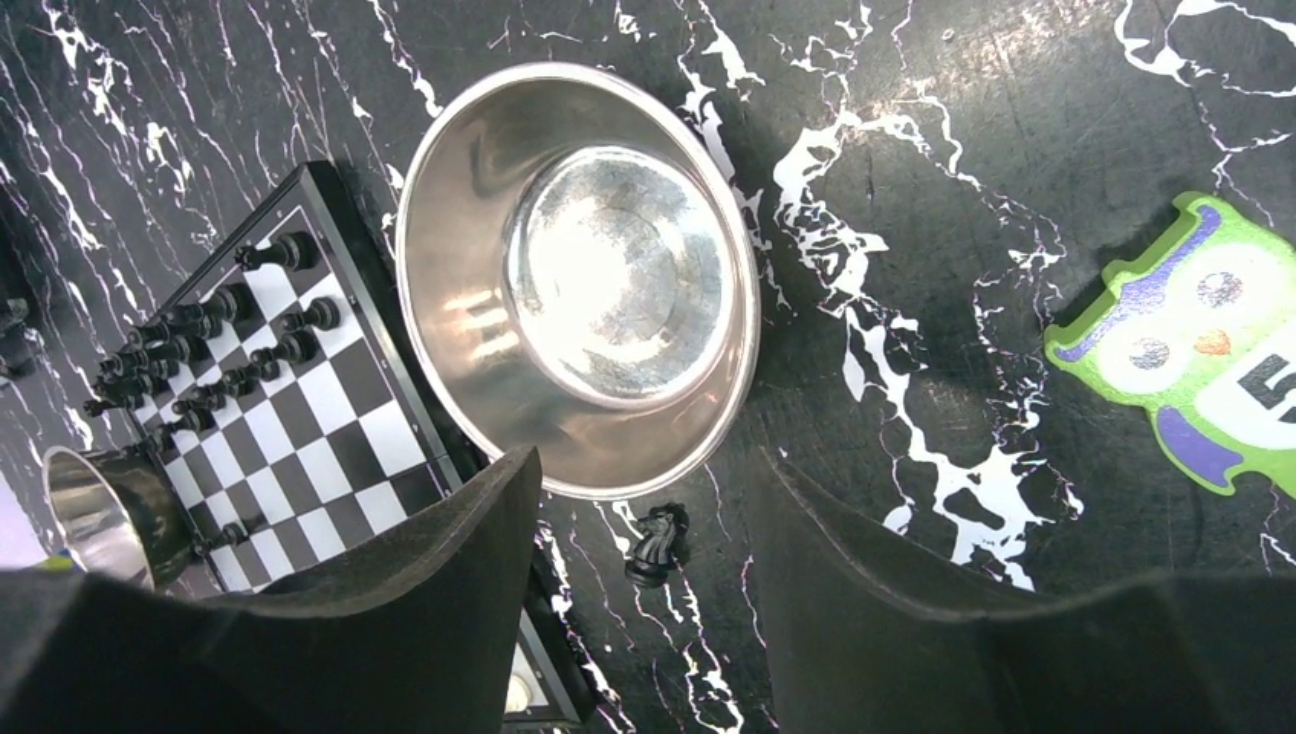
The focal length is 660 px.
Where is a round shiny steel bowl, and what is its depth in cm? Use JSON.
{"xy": [578, 268], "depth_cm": 24.9}
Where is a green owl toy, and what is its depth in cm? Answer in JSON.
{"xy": [1180, 343], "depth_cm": 15.2}
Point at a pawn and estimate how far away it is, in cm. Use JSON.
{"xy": [321, 314], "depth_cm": 29.6}
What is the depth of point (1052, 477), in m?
0.191
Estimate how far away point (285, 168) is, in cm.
31.5
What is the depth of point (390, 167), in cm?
28.2
